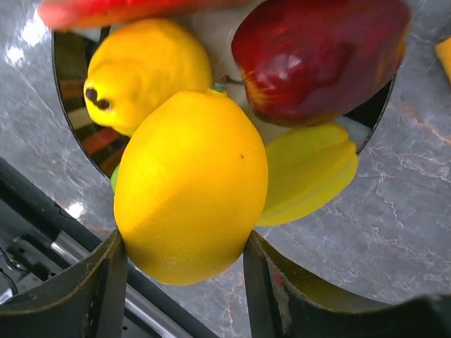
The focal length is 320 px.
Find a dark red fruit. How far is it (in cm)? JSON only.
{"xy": [314, 52], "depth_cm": 14.7}
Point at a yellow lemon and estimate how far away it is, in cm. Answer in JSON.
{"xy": [189, 187], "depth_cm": 11.5}
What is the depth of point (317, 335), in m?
0.061
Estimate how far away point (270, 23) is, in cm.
15.3
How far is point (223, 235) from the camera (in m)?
0.125
